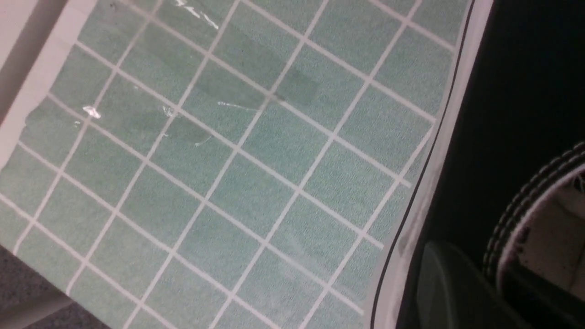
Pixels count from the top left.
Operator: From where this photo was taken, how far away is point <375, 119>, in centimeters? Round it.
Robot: about 25 cm
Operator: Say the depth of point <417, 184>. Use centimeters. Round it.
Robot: about 25 cm
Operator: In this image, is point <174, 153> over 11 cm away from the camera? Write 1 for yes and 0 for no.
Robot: 1
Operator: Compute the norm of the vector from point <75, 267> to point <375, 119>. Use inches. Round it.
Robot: about 9 in
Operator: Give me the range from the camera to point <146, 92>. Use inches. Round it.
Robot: about 11 in
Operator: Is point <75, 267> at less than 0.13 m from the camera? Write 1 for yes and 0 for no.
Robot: 0
